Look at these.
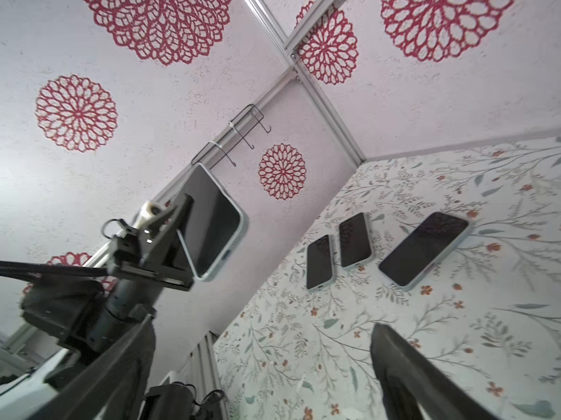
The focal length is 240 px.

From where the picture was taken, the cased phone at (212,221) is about 23.7cm away.
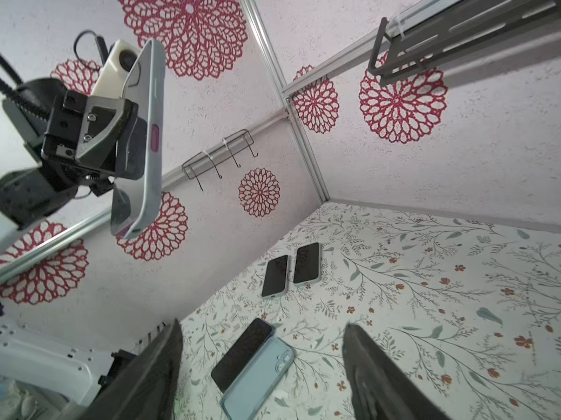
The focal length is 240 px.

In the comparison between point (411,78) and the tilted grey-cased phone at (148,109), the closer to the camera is the tilted grey-cased phone at (148,109).
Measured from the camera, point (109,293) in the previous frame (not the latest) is 26.8cm away.
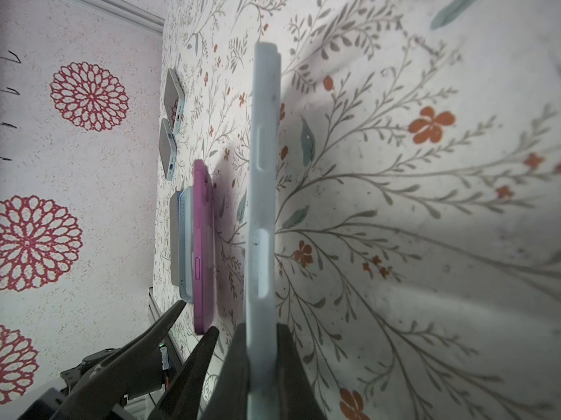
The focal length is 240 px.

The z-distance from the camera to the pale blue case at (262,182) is 8.6cm.
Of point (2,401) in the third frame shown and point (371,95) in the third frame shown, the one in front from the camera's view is point (371,95) in the third frame shown.
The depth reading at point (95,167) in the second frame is 22.3cm.
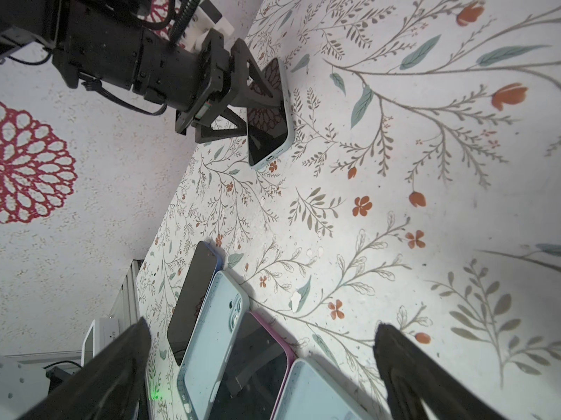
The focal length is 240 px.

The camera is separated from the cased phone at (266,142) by 29.6cm.
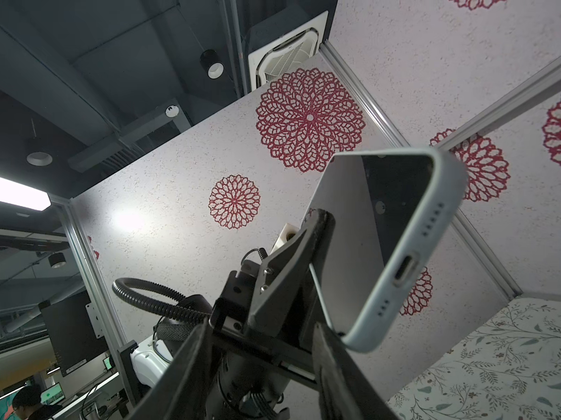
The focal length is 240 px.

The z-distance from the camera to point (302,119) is 83.4cm.
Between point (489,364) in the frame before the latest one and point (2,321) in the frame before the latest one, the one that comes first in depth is point (489,364) in the frame before the latest one.
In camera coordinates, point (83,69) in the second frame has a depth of 57.0cm.
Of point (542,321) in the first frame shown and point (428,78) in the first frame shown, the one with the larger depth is point (428,78) in the first frame shown.
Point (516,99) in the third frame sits 7.5cm from the camera.
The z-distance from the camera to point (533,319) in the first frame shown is 28.1cm.
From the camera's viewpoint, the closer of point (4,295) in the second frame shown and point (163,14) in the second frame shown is point (4,295) in the second frame shown.
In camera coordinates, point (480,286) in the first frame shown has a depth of 33.5cm.
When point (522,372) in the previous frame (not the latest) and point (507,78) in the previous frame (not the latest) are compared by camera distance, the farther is point (507,78) in the previous frame (not the latest).
